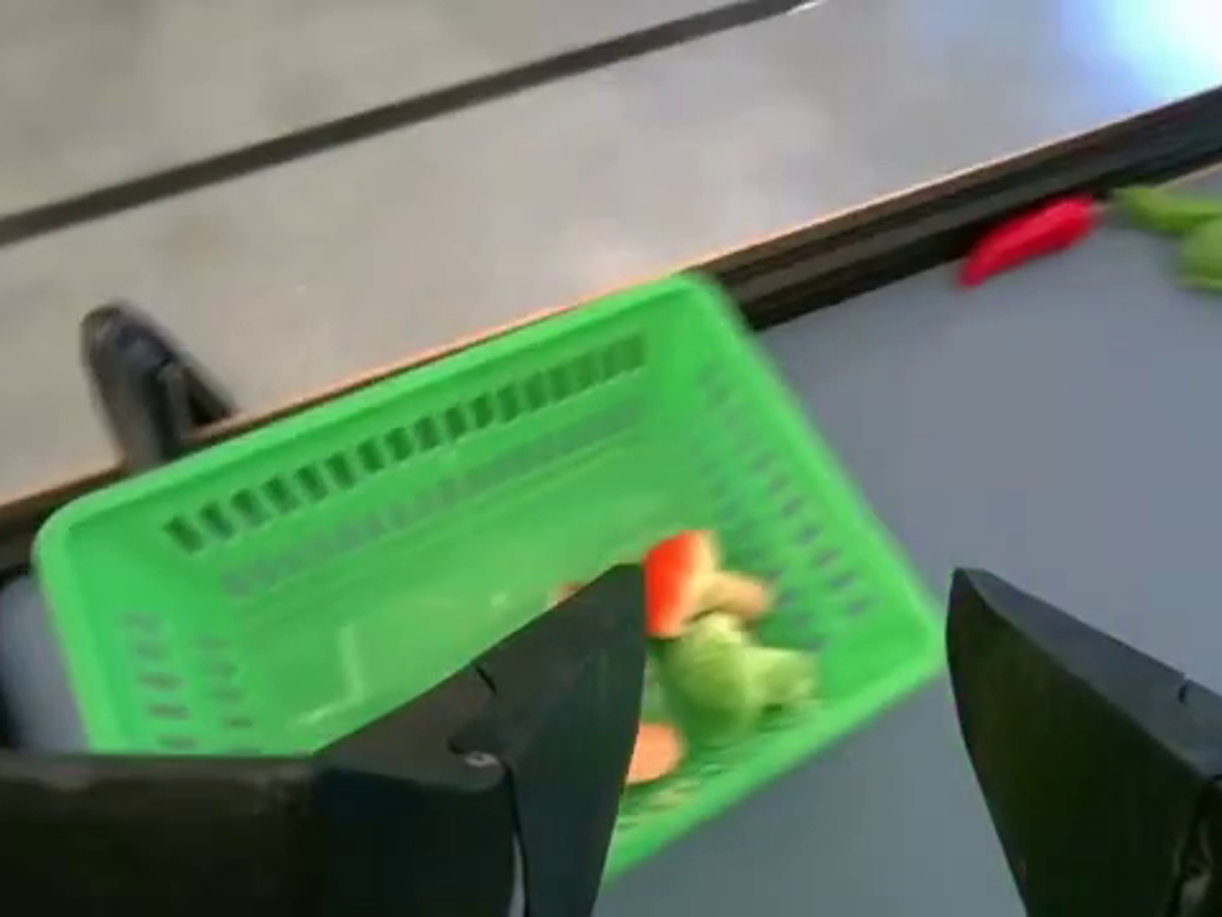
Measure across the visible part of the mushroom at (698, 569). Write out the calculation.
True size ≈ 2.1 cm
Opposite edges: (690, 530), (707, 607)
Size in the image = √((707 − 690)² + (607 − 530)²) = 79 px
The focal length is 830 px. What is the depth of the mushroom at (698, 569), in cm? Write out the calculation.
Distance from the camera = focal length × true size / size in the image = 830 × 2.1 / 79 = 22.1 cm
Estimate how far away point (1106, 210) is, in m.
0.301
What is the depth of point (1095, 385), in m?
0.269
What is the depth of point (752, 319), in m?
0.270
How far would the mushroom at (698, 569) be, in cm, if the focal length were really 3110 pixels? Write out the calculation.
Distance from the camera = focal length × true size / size in the image = 3110 × 2.1 / 79 = 82.7 cm
